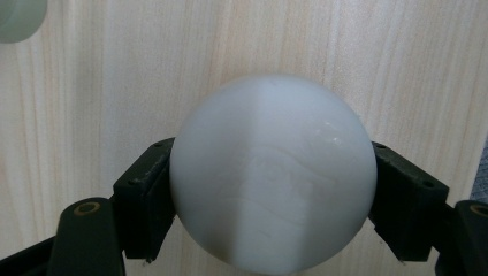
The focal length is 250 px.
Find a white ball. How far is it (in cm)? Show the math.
Position in the image: (273, 169)
Edge pixels: (202, 103), (344, 246)
Span in the image = √((344 − 202)² + (246 − 103)²) = 202 px
True span ≈ 5.9 cm
Depth = focal length × true span ÷ span in the image = 250 × 5.9 ÷ 202 = 7.3 cm
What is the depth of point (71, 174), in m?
0.125
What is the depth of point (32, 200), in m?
0.127
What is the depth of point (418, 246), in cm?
7.0
